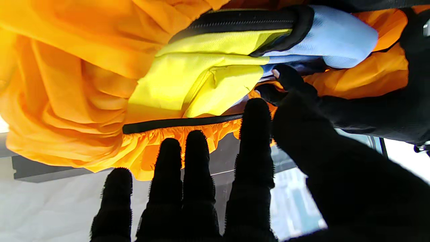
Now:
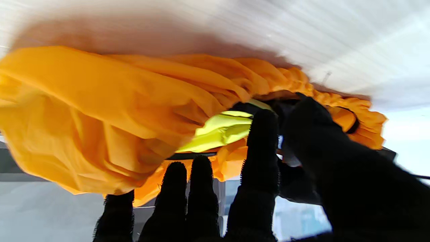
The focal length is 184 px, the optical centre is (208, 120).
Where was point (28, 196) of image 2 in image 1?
[83, 187]
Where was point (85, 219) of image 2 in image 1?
[136, 200]
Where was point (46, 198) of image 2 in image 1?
[98, 187]
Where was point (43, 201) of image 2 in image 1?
[96, 190]
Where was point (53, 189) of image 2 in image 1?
[102, 178]
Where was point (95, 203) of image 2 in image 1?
[141, 184]
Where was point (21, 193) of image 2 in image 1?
[76, 186]
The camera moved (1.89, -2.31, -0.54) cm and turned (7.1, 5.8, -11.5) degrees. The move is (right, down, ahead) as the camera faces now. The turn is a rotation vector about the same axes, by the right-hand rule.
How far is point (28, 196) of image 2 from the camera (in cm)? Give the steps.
Match in image 1: (83, 187)
Lens distortion: too large to triangulate
Depth ~ 47.3 cm
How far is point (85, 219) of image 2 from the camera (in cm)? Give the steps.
Match in image 1: (136, 200)
Lens distortion: small
Without the rotation = (136, 200) rotated by (-7.1, -5.8, 11.5) degrees = (89, 214)
Disparity in y = 214 - 219 = -5 px, too small to triangulate
Depth ~ 51.6 cm
